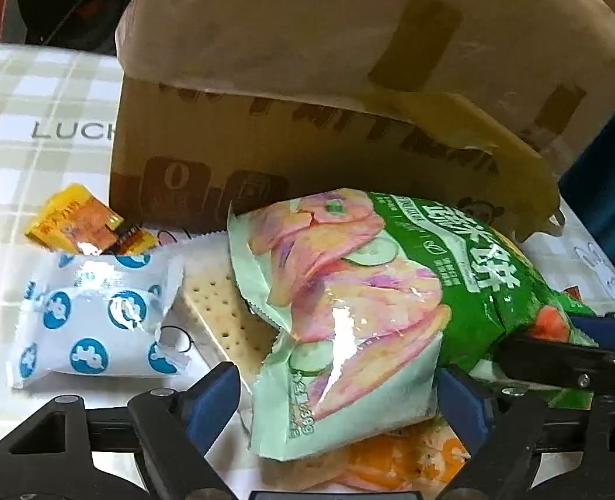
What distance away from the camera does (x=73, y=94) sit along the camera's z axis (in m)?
0.268

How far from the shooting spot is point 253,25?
0.154 meters

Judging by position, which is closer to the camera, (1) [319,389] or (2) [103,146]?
(1) [319,389]

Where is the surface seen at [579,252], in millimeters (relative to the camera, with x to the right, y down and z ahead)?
(321, 1, 451)

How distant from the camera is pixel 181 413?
100 millimetres

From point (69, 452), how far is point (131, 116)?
149mm

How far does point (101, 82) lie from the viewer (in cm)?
28.9

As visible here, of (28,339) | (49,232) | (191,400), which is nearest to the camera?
(191,400)

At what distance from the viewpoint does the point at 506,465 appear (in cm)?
6.4

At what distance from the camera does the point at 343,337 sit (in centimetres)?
13.3

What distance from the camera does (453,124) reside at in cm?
18.6

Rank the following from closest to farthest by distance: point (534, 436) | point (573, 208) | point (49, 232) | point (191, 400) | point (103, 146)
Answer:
point (534, 436) < point (191, 400) < point (49, 232) < point (103, 146) < point (573, 208)

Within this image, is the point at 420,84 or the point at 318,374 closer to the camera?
the point at 318,374

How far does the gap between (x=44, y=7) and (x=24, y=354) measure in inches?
50.32

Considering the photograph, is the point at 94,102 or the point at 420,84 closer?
the point at 420,84

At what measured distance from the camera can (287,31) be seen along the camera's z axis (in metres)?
0.156

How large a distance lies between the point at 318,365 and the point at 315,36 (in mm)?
122

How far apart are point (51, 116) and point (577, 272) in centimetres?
50.5

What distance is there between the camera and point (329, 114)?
18.6 centimetres

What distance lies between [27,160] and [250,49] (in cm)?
15.1

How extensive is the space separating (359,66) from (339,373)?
4.72 inches

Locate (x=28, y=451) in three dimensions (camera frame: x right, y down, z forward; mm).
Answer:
(-58, 40, 69)

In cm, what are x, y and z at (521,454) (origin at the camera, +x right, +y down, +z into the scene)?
(3.9, 3.7, 6.7)
